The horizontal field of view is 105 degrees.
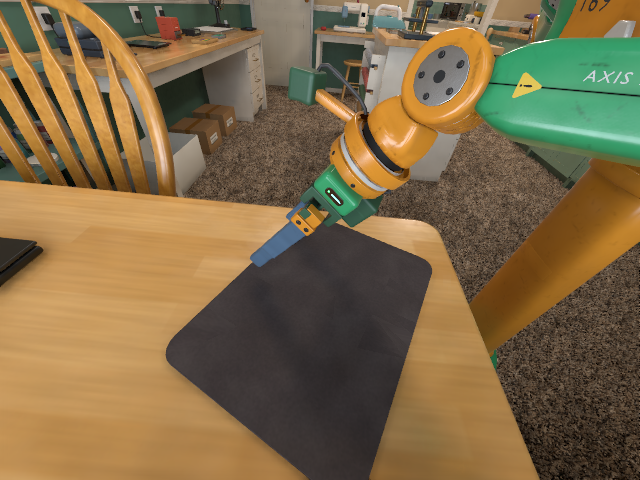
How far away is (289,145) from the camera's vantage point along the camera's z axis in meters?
2.355

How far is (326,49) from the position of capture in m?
3.526

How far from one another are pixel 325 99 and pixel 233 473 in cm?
29.4

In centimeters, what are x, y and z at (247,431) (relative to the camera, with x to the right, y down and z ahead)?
(-5.8, 15.4, 19.9)

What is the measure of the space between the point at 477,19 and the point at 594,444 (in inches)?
213.37

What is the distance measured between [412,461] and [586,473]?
1108 millimetres

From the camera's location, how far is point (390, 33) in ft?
5.495

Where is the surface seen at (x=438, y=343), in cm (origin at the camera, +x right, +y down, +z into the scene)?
(12.6, 11.0, 26.1)

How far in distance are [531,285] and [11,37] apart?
3.849 feet

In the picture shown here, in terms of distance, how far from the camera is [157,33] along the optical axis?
1.883 metres

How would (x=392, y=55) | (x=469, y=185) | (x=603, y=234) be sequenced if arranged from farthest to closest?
(x=469, y=185), (x=392, y=55), (x=603, y=234)

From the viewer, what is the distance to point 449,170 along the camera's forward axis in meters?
2.182

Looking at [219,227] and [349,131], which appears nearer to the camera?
[349,131]

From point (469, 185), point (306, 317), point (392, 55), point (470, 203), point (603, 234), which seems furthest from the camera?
point (469, 185)

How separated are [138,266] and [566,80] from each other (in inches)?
16.14

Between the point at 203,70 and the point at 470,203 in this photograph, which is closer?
the point at 470,203

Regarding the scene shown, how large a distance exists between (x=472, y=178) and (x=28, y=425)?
8.296ft

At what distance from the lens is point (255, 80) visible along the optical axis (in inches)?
103.56

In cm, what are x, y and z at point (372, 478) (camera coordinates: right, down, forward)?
(3.9, 17.7, 18.3)

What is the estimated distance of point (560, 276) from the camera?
20.59 inches

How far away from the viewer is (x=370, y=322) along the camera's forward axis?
0.271m

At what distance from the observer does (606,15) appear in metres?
0.298

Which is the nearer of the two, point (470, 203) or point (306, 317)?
point (306, 317)
